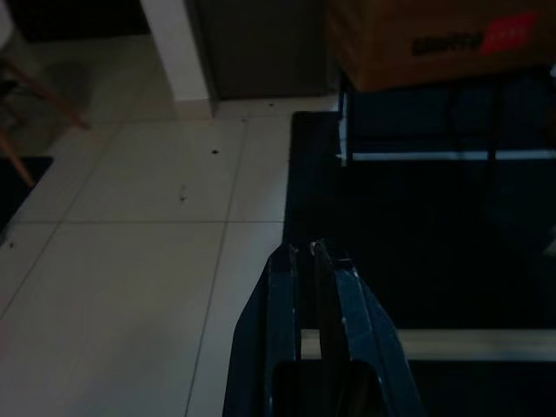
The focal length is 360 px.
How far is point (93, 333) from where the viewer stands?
2.930ft

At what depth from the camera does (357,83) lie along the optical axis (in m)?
0.746

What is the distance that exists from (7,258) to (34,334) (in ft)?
1.021

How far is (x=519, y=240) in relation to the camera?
2.963ft

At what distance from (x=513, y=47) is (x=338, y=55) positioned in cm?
36.5

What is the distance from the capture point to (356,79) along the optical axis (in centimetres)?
75.0

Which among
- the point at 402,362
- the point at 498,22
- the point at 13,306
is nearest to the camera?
the point at 402,362

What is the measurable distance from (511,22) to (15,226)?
4.764 ft

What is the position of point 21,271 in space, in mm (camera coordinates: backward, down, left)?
(-1033, 187, 765)

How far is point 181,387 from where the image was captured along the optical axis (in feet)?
2.639

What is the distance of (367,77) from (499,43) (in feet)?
0.842

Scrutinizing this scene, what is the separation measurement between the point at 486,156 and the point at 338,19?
0.654 metres

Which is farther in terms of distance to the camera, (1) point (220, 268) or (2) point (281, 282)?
(1) point (220, 268)

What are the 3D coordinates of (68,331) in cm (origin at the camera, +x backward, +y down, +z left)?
(-90.2, 31.7, 54.7)

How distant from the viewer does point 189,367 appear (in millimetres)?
827

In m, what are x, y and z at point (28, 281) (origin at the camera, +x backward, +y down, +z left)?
(-1.008, 0.212, 0.727)

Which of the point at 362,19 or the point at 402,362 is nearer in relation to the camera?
the point at 402,362

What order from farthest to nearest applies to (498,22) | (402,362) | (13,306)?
(13,306) > (498,22) > (402,362)

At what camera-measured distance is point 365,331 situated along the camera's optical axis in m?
0.069

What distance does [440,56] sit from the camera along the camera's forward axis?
2.238 ft

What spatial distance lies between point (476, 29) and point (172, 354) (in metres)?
0.944

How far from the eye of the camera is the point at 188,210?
3.718 feet

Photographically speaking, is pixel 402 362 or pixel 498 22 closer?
pixel 402 362
